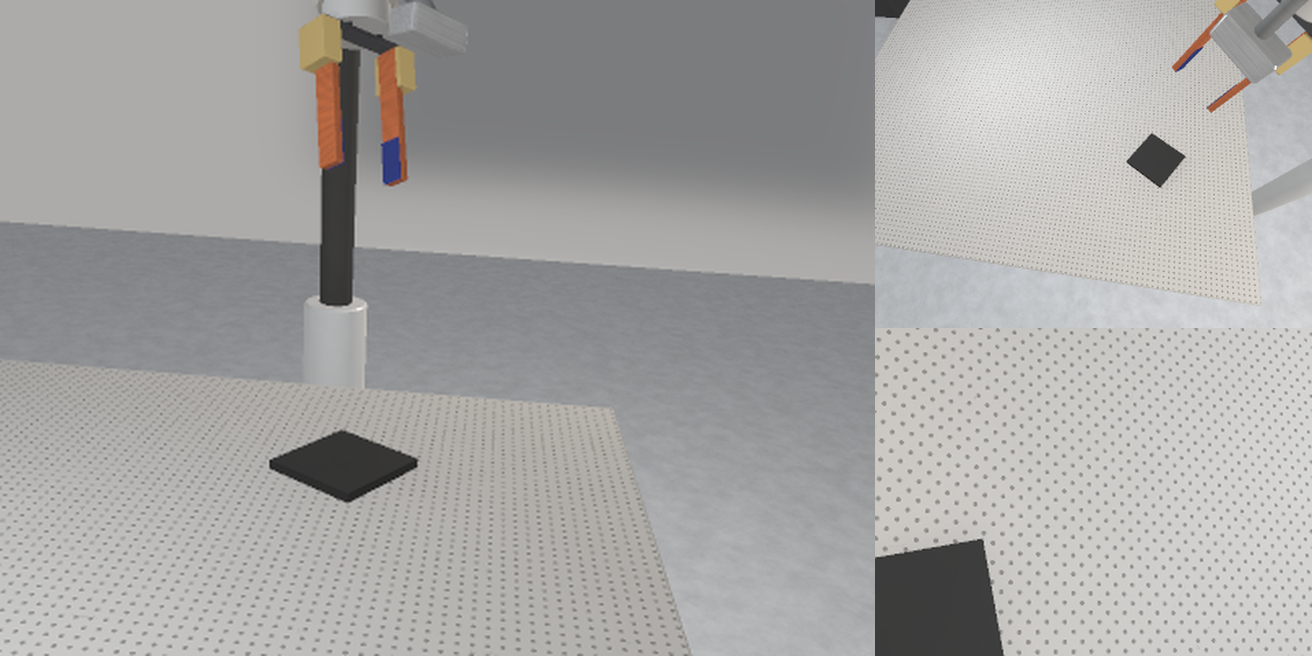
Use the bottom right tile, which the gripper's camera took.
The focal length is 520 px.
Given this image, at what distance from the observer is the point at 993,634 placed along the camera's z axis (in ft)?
1.159

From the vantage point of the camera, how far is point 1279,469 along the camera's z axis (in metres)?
0.496

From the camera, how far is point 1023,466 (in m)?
0.392

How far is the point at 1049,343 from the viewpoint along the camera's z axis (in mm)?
418

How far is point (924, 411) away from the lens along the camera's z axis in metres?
0.365

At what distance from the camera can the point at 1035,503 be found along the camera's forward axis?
39.1 cm
